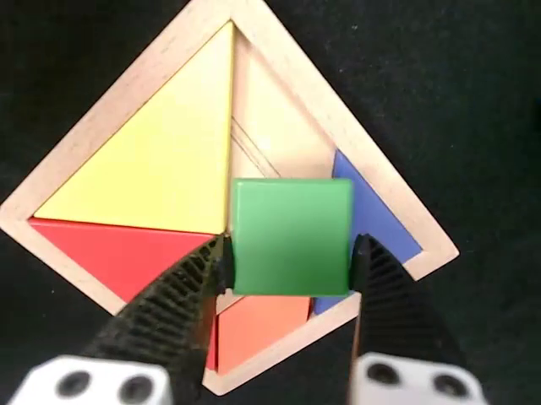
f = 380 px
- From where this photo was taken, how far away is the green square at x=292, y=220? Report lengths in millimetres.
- About 118 millimetres
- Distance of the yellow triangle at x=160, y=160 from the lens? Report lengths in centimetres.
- About 12.3 centimetres
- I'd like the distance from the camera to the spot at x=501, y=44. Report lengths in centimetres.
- About 11.2 centimetres
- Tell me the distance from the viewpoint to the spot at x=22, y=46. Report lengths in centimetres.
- About 11.3 centimetres
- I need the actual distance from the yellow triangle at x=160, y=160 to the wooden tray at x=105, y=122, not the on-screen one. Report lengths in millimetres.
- About 20 millimetres
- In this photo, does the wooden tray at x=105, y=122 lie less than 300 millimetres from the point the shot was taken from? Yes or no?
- Yes
